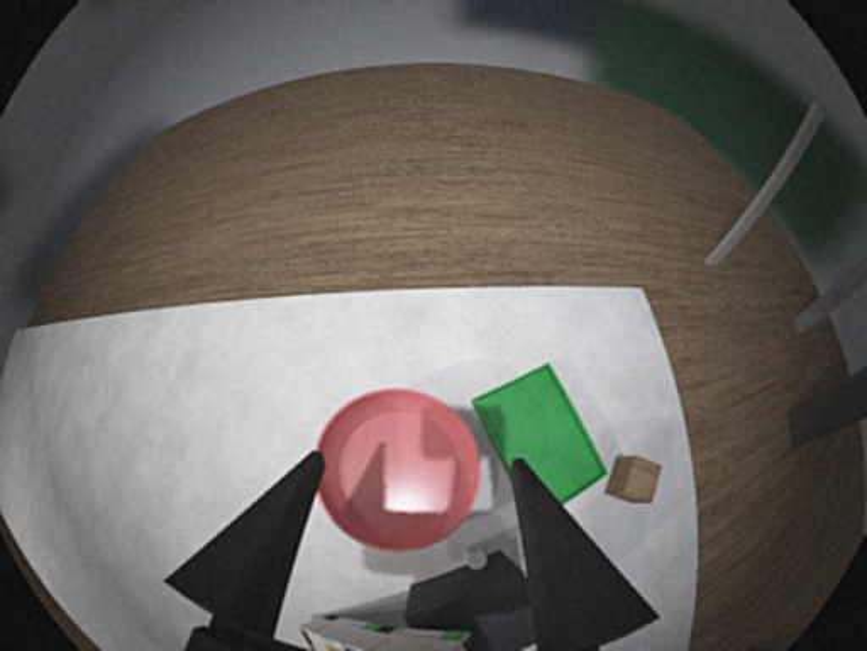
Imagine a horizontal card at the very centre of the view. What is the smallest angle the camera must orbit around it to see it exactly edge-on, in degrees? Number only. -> 61
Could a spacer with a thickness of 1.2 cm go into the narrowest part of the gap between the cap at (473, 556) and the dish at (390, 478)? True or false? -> true
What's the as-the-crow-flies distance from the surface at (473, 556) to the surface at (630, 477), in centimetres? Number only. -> 14.9
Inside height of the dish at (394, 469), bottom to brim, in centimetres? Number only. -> 3.3
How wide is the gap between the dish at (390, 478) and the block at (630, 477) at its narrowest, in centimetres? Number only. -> 13.0
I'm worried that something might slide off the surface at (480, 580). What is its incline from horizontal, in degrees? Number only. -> 89
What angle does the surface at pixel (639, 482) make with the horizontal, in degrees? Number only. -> 1
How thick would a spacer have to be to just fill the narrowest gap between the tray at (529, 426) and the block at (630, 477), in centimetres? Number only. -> 0.9
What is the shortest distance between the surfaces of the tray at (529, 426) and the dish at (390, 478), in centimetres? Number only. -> 2.1
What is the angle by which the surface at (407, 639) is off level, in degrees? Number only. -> 90
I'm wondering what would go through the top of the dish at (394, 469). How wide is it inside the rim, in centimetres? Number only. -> 12.9
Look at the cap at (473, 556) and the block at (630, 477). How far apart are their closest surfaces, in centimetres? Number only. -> 12.7
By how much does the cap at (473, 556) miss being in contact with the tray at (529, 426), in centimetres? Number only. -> 5.0
